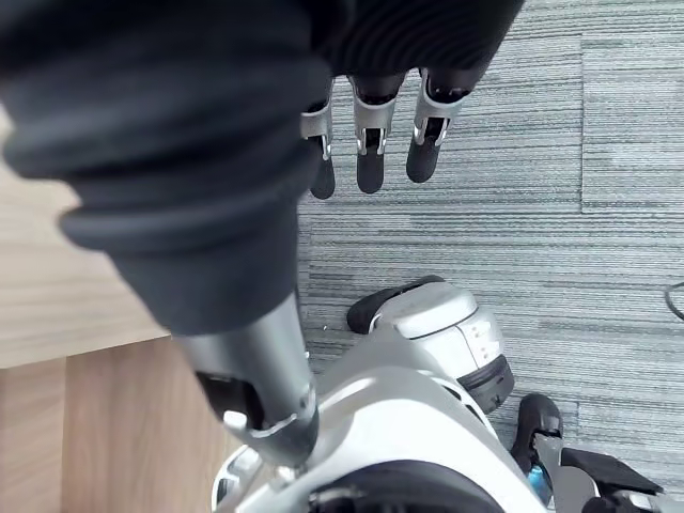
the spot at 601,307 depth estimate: 0.514 m.
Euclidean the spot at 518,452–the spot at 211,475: 0.506 m.
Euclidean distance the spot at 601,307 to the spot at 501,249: 0.174 m.
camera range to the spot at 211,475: 0.560 m.
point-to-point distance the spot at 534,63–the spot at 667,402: 0.590 m.
